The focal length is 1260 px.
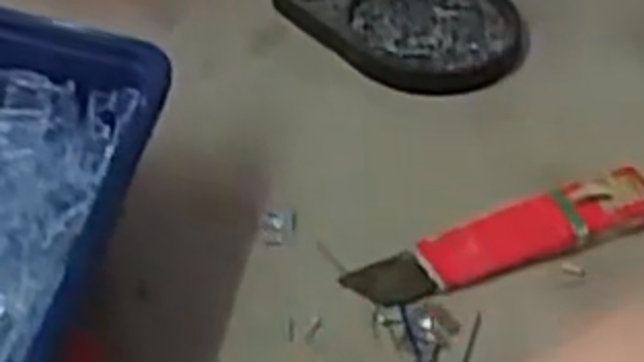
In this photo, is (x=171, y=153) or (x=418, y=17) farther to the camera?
(x=418, y=17)

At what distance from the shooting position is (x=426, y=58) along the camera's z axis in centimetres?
45.1

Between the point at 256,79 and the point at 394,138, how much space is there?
0.057 m

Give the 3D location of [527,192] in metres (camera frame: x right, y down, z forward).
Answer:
(0.068, 0.004, 0.414)

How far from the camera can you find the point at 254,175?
1.351 ft

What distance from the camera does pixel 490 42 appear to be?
1.509ft

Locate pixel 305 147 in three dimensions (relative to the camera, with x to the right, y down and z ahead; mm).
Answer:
(-5, -11, 424)

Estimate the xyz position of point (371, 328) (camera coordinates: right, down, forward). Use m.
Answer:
(0.015, 0.043, 0.370)

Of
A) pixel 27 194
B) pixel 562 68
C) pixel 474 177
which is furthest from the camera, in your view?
pixel 562 68

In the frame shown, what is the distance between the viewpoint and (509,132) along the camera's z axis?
0.434 m

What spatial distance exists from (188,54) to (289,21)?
0.128 ft

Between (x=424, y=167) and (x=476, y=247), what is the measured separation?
42 millimetres

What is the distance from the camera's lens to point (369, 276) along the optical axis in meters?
0.381

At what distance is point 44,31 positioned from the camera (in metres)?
0.368

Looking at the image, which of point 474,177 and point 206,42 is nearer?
point 474,177

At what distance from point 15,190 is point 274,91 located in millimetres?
121

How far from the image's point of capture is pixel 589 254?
1.286ft

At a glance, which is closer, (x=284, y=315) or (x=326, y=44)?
(x=284, y=315)

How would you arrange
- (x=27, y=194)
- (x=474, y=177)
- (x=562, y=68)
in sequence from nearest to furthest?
(x=27, y=194), (x=474, y=177), (x=562, y=68)

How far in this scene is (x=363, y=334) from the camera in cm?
36.8

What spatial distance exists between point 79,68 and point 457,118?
13.6cm

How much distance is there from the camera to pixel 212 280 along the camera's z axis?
0.386 metres

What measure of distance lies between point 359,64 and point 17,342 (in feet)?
0.565
